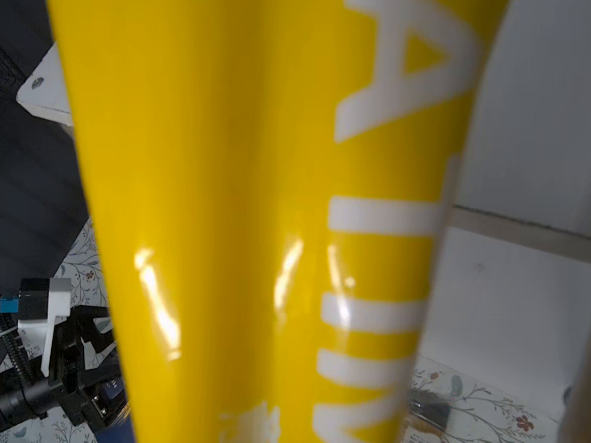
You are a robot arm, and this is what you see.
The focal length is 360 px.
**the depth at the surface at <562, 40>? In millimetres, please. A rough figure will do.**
171 mm.

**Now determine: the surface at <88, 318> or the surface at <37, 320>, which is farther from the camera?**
The surface at <88, 318>.

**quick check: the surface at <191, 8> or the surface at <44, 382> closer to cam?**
The surface at <191, 8>.

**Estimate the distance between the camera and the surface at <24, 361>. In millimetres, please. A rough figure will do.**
334 mm.

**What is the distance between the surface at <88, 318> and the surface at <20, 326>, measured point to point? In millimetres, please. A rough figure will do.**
99 mm.

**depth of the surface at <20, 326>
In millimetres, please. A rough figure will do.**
323 mm.

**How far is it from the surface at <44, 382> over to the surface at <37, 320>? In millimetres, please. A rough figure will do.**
68 mm.

